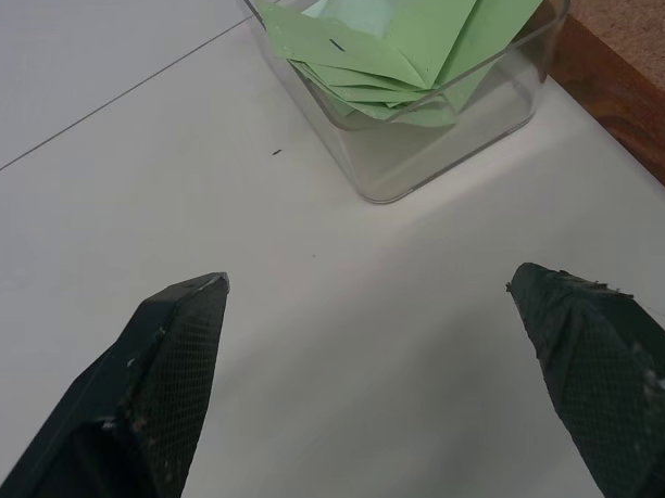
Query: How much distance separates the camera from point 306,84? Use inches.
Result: About 7.0 inches
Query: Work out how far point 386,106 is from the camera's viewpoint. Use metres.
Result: About 0.175 metres
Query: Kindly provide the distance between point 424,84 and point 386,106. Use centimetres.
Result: About 3.2 centimetres
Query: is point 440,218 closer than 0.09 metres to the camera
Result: No
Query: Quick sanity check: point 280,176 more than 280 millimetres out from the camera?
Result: No
